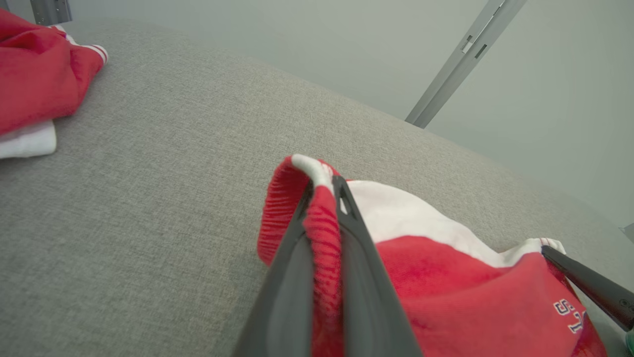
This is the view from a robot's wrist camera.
> Would you say the surface at column 118, row 36 sits under 53 centimetres away from the camera?
Yes.
> am i right that the surface at column 354, row 222 is further from camera than the surface at column 92, row 230
No.
> Measure the surface at column 400, row 95 to the surface at column 123, row 327, straight line. Answer in centimetres. Roughly is fine. Leave out the unit.
70
> Is the gap between the camera and the surface at column 202, row 27 smaller than 30 centimetres?
No.
> The surface at column 585, row 149 further away than the surface at column 123, row 327?
Yes.
> Work out how far the surface at column 400, row 95 is from the camera's viewpoint. Answer in centimetres. Roughly is fine. Leave out the unit.
67
